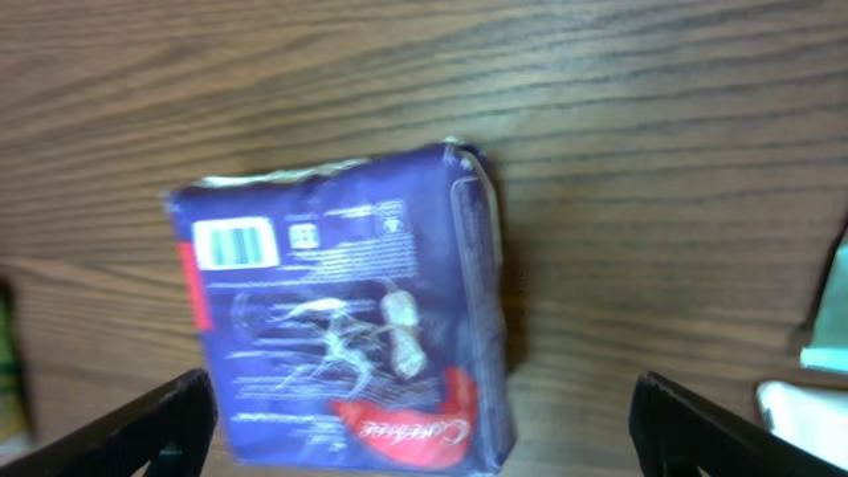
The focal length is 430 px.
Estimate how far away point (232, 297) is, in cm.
16.5
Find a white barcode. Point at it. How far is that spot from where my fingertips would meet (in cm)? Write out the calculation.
Where the fingertips would meet: at (419, 394), depth: about 9.5 cm
White barcode: at (233, 240), depth: about 16.0 cm
Forward = object depth - fingertip depth = 16.0 - 9.5 = 6.5 cm
Right of the fingertips: about -6.9 cm
Down from the fingertips: about -3.3 cm
Distance = sqrt(forward^2 + right^2 + down^2) = sqrt(6.5^2 + (-6.9)^2 + (-3.3)^2) = 10.0 cm
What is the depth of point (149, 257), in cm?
24.6
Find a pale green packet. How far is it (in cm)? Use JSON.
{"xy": [826, 351], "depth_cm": 16.7}
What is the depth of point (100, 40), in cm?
22.6
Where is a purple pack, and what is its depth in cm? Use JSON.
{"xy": [339, 252], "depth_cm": 15.0}
